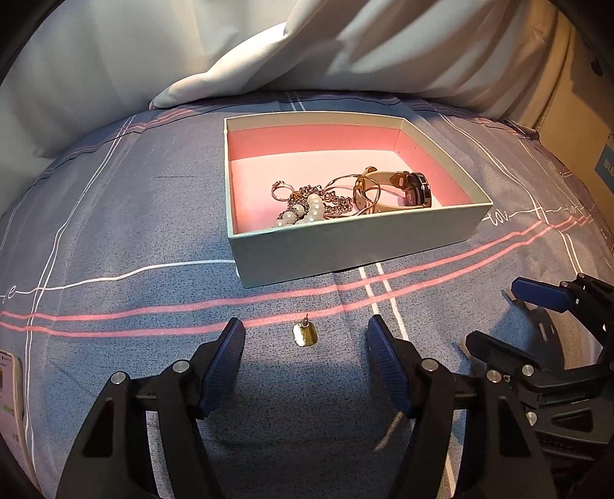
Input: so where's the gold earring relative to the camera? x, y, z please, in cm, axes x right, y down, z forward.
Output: (-0.1, 4.1, 12.6)
